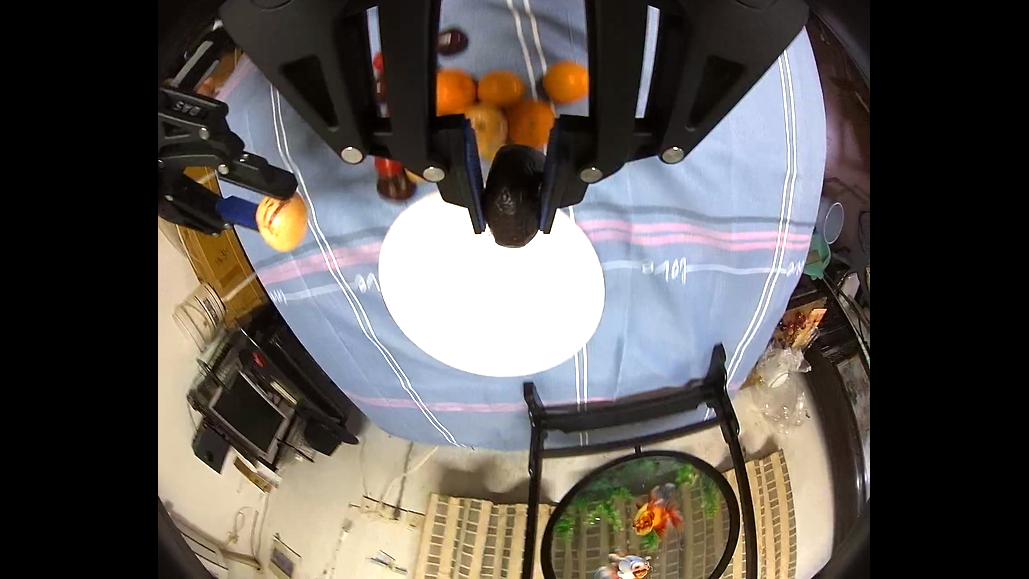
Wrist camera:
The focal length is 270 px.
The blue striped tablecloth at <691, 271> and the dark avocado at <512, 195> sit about 0.279 m from each other.
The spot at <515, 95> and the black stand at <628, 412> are 0.472 m apart.
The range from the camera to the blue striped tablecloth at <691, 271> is 0.278 m.
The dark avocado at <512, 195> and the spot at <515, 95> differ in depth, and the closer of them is the dark avocado at <512, 195>.
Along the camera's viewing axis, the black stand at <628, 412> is 0.411 m out.
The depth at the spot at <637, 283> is 0.300 m.
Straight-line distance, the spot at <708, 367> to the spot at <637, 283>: 0.263 m.
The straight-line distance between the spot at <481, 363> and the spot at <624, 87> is 0.363 m.
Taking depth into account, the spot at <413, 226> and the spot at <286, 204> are 0.160 m apart.
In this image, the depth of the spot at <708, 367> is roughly 0.388 m.
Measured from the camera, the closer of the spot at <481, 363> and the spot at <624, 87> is the spot at <624, 87>.
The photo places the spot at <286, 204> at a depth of 0.104 m.
